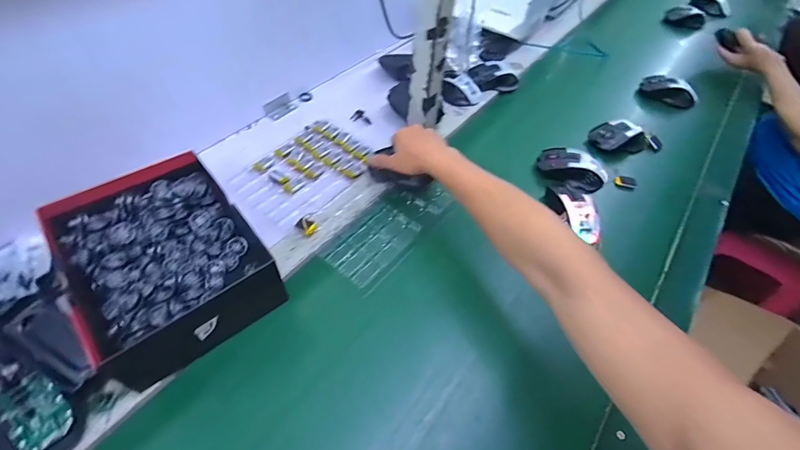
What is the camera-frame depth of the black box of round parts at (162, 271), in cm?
47.6
